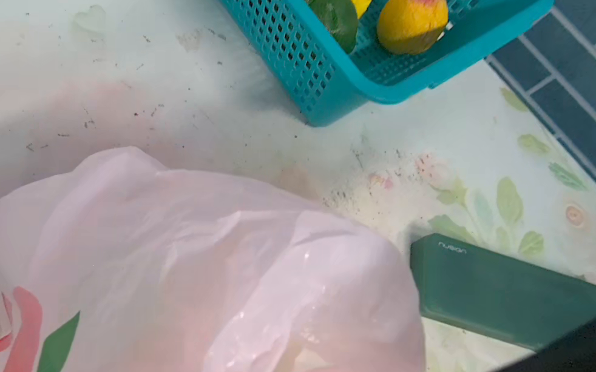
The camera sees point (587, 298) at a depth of 46.9 cm.
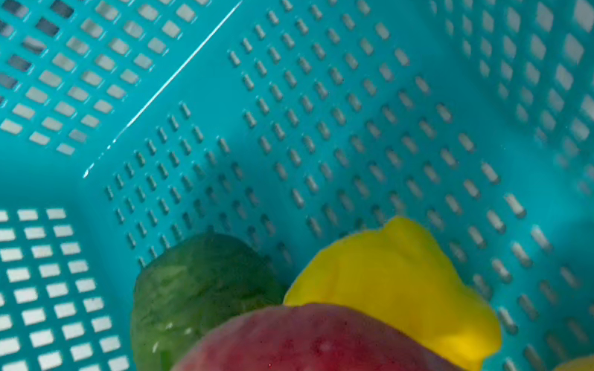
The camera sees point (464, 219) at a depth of 19.2 cm.
